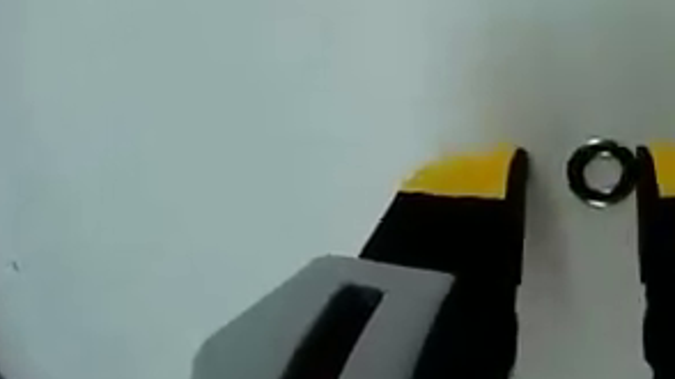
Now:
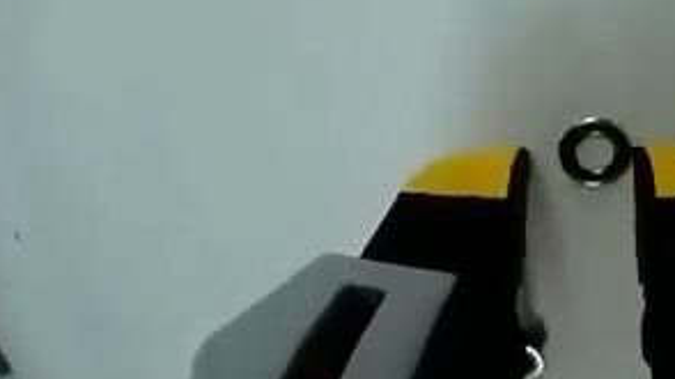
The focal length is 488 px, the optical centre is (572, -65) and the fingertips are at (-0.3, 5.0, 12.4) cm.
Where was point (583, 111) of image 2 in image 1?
[583, 131]
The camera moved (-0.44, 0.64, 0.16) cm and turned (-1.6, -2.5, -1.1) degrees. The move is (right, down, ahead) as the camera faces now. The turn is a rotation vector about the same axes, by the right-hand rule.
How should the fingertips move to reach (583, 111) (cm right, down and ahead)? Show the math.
Same point in image 1: (583, 131)
Lens distortion: too large to triangulate
Depth by eye ≈ 12.7 cm
Right of the camera ≈ 0.3 cm
Down from the camera ≈ 4.8 cm
Offset = (right, down, depth) - fingertips = (0.3, 4.8, 12.7) - (-0.3, 5.0, 12.4) = (0.6, -0.2, 0.3) cm
Between the fingers? yes
